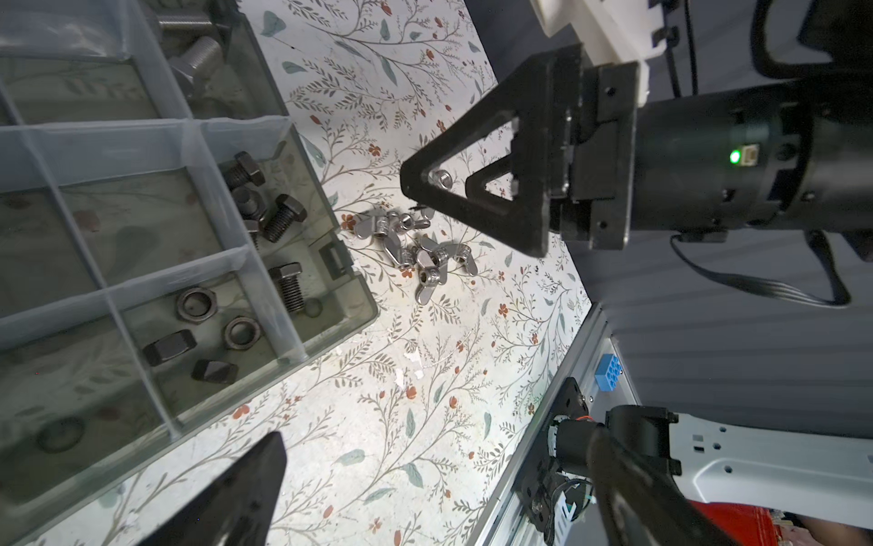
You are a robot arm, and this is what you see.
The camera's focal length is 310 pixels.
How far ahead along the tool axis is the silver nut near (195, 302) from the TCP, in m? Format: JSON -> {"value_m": 0.114}
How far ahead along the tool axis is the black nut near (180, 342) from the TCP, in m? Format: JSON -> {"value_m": 0.083}
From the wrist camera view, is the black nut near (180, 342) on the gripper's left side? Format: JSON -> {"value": true}
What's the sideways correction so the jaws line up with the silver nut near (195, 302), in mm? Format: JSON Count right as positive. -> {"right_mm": -157}
